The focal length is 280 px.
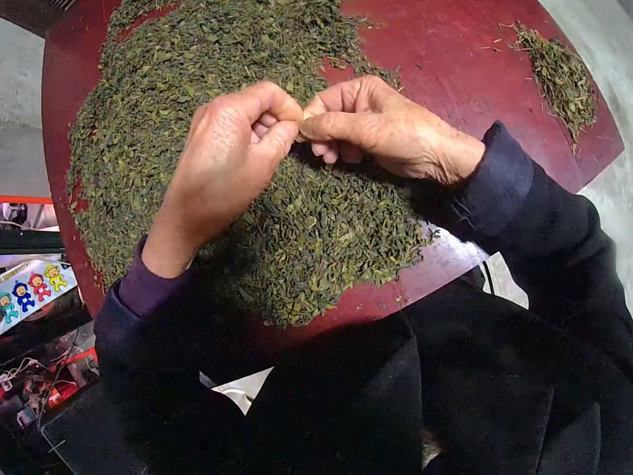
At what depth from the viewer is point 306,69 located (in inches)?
10.32

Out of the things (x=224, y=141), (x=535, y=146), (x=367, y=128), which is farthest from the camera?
(x=535, y=146)

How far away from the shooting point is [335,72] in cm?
26.5

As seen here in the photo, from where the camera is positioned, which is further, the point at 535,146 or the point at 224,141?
the point at 535,146

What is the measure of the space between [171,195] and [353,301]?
200 millimetres

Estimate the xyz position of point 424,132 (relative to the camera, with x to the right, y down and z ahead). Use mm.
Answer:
(71, -69, 166)

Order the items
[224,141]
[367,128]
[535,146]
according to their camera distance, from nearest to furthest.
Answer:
[224,141]
[367,128]
[535,146]

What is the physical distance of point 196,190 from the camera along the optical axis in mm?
148

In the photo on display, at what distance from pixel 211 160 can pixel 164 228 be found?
0.049 meters

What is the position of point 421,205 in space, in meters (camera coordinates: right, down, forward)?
(0.103, -0.032, 0.264)

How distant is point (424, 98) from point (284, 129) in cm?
16.9

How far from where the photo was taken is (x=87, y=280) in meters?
0.312

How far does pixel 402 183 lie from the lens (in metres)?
0.261

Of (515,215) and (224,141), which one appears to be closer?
(224,141)

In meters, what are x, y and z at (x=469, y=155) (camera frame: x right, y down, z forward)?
(0.108, -0.058, 0.173)

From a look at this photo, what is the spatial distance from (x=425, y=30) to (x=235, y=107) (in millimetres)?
264

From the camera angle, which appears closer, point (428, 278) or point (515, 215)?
point (515, 215)

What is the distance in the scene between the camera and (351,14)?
256 mm

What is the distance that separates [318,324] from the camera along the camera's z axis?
0.929 feet

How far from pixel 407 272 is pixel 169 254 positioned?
0.708ft

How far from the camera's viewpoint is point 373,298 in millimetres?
277

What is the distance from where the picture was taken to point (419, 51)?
0.251 m

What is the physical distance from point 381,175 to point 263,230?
4.87 inches
